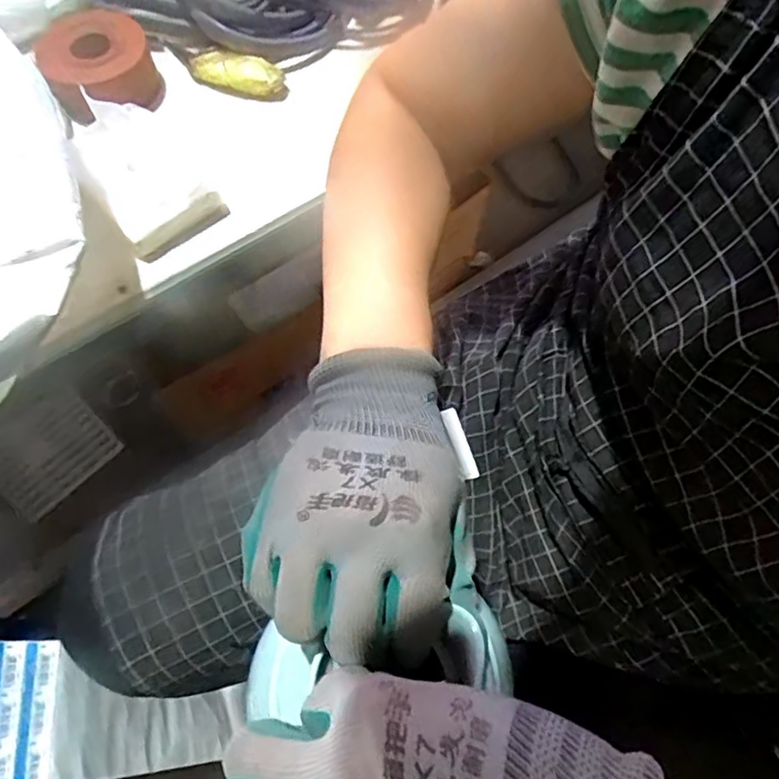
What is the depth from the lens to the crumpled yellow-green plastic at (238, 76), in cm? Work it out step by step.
Opposite edges: (187, 68), (288, 86)
Real size parallel to the image plane ≈ 10.4 cm
Size in the image = sqrt((288 - 187)^2 + (86 - 68)^2) = 103 px
Focal length ≈ 600 px
Depth = focal length * real size / size in the image = 600 * 10.4 / 103 = 60.6 cm
